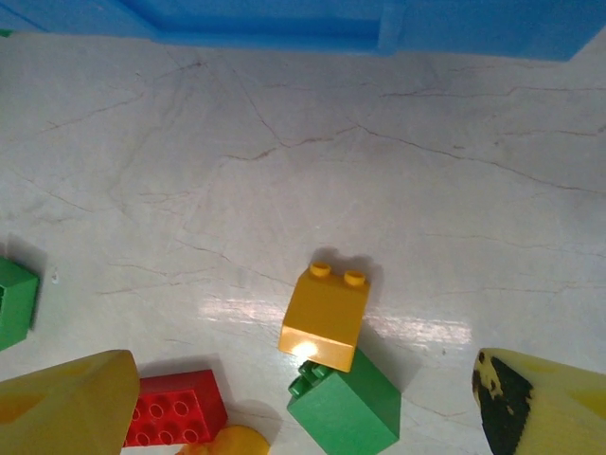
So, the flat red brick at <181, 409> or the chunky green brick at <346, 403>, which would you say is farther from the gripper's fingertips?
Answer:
The flat red brick.
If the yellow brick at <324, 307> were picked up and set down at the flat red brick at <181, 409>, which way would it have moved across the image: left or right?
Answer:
Left.
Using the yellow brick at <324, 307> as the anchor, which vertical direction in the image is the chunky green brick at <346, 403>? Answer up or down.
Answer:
Down.
